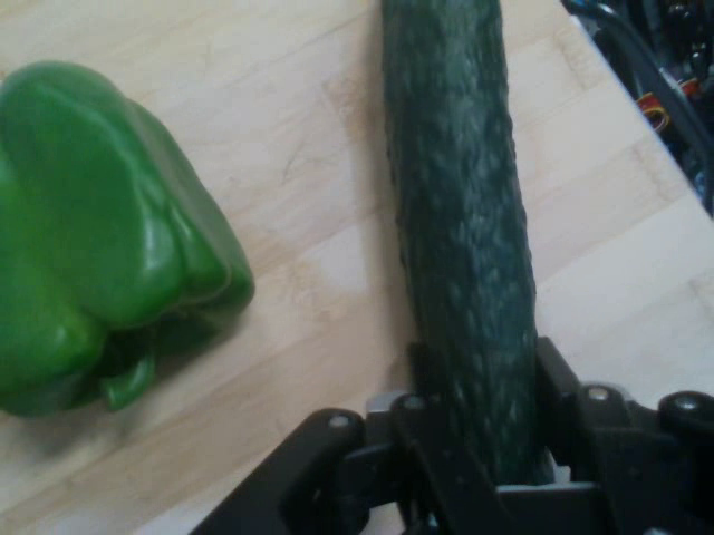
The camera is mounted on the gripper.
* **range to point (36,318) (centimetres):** 15
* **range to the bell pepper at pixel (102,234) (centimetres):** 16
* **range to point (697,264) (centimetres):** 23
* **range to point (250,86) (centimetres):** 23
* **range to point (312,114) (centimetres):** 23
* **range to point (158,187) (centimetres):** 16
